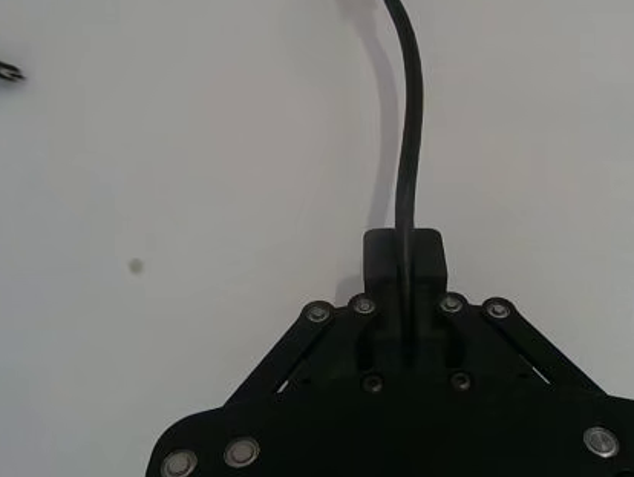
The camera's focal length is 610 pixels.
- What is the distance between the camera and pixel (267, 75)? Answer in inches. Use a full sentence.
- From where the picture was taken, pixel (267, 75) is about 10 inches away.
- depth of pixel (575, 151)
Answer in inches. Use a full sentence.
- Relative to the camera, pixel (575, 151) sits at a depth of 8 inches.
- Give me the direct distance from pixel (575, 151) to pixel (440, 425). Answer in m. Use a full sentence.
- Going straight from pixel (575, 151) to pixel (440, 425) covers 0.13 metres.
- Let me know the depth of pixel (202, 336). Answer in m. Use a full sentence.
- Along the camera's viewing axis, pixel (202, 336) is 0.23 metres out.
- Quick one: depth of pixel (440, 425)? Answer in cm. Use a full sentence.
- Along the camera's viewing axis, pixel (440, 425) is 10 centimetres out.
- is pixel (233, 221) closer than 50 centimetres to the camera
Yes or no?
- yes
